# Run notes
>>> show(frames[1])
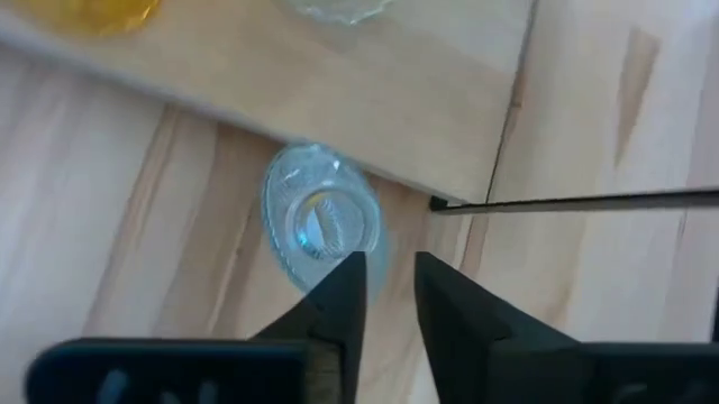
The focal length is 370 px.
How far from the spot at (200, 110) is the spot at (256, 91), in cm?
Roughly 5.3 cm in a straight line.
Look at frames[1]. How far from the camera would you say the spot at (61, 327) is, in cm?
I'd estimate 17.1 cm.
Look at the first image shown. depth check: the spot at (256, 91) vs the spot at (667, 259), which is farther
The spot at (667, 259) is the farther one.
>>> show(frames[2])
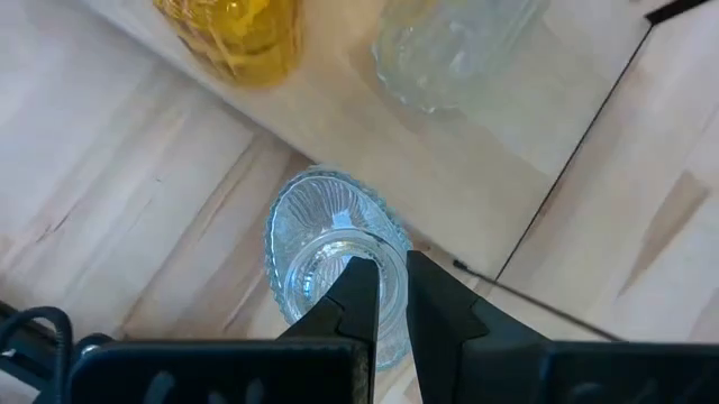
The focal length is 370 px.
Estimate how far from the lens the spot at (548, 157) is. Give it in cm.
About 22.3 cm from the camera.
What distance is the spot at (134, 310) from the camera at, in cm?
Its depth is about 23.2 cm.
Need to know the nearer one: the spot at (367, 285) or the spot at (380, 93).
The nearer one is the spot at (367, 285).
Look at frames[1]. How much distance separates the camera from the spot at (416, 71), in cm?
Around 17.6 cm.
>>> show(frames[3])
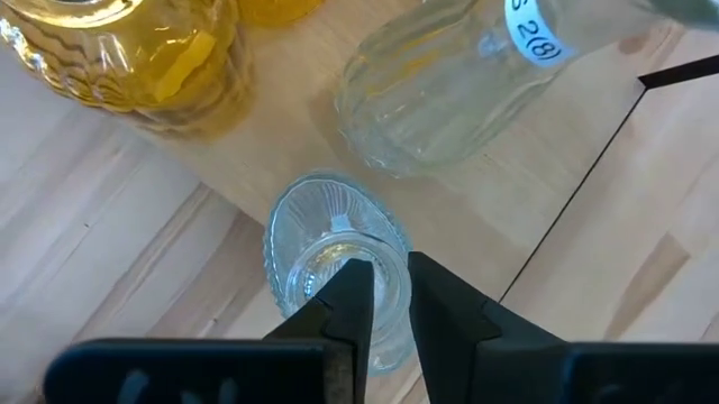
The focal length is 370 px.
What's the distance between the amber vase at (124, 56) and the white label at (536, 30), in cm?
It's about 9.7 cm.
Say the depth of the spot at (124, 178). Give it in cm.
Somewhere near 20.5 cm.
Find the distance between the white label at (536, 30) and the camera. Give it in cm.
It's about 7.4 cm away.
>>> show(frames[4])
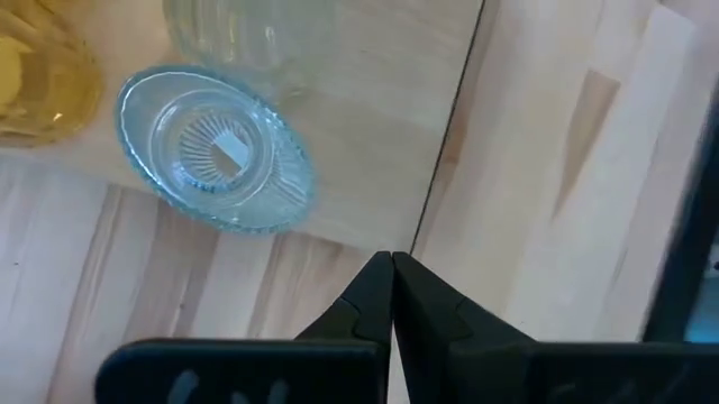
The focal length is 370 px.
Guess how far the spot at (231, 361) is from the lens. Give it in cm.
Estimated at 3.4 cm.
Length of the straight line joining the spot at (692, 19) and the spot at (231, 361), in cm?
Straight line: 41.3 cm.
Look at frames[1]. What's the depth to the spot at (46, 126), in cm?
About 17.3 cm from the camera.
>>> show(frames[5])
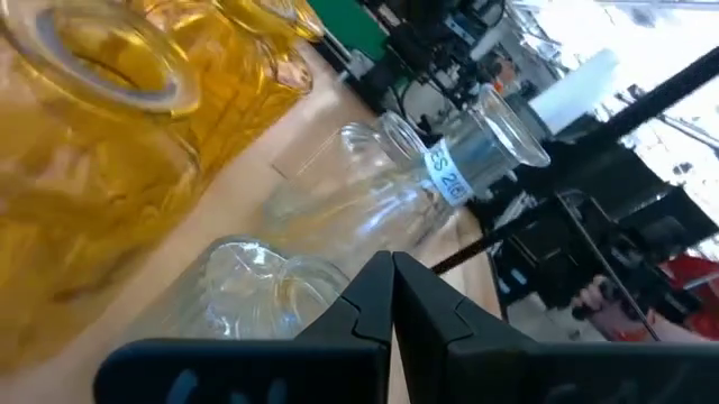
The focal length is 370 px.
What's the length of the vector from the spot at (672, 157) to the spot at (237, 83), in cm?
roughly 500.0 cm
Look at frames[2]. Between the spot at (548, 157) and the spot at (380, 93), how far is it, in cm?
Straight line: 11.2 cm.
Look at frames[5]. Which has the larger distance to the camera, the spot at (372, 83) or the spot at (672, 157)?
It's the spot at (672, 157).
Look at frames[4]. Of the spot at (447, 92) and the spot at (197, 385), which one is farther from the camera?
The spot at (447, 92) is the farther one.
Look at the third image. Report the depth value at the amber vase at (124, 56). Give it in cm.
That's 9.0 cm.
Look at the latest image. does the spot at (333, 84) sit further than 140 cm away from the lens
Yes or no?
No.
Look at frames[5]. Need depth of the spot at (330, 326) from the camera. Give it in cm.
6.2 cm, roughly.
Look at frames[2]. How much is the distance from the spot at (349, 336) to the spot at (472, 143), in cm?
18.0 cm
